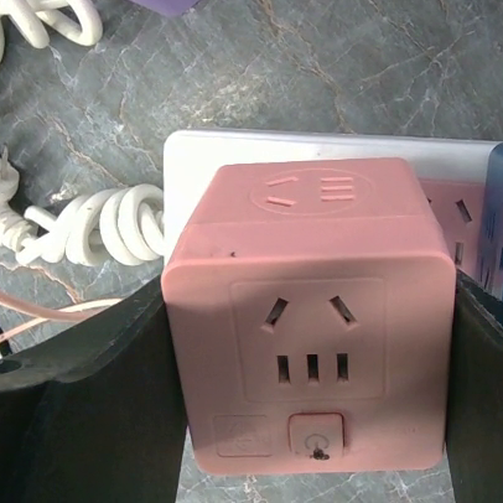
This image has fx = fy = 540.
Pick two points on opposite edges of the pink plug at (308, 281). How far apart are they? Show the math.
Actual size ≈ 7.8 cm
Edge pixels: (304, 162), (315, 471)
Apparent size = √((315 − 304)² + (471 − 162)²) = 309 px
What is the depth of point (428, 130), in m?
0.204
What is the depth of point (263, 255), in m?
0.105
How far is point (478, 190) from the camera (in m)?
0.174
